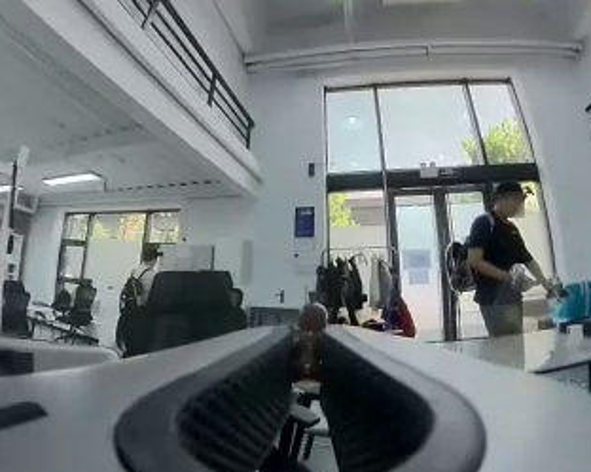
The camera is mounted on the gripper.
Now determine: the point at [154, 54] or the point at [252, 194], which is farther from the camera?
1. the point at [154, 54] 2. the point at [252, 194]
2
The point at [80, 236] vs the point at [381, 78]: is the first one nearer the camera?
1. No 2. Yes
1
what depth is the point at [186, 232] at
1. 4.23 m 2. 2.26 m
1
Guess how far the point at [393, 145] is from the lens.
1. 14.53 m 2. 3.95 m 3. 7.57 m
2
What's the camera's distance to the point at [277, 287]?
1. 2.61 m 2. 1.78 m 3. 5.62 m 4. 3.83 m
4
